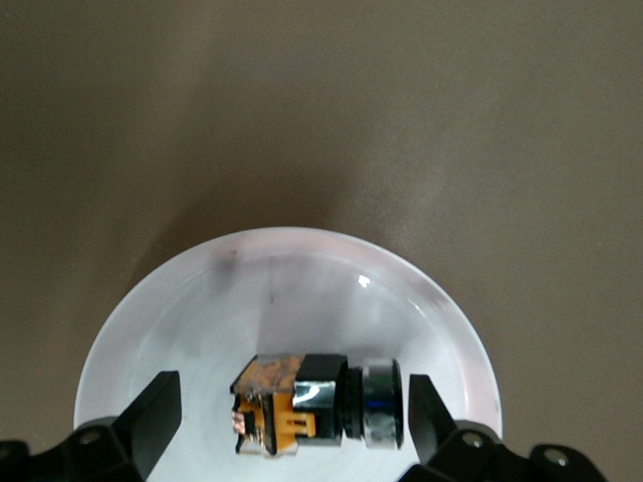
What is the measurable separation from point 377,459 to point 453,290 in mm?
89

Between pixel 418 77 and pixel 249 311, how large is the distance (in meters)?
0.129

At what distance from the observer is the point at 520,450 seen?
190mm

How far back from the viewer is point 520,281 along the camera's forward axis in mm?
181

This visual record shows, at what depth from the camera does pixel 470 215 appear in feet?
0.582

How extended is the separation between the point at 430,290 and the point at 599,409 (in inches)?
4.34

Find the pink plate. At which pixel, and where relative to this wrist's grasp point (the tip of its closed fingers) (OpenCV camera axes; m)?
[201,301], offset (-0.044, -0.033, 0.011)

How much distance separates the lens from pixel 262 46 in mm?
169

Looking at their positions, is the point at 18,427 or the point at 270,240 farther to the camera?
the point at 18,427

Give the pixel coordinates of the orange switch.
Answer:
(315, 405)

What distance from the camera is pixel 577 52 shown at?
0.170 metres

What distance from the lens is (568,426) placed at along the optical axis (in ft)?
0.620

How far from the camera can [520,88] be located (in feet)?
0.563

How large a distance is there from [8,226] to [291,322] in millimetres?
137

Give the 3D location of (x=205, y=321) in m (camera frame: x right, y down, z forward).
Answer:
(-0.054, 0.036, 0.177)

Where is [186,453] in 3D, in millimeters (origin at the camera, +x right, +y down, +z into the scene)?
(-66, 101, 184)

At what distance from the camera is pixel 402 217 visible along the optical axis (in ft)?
0.581
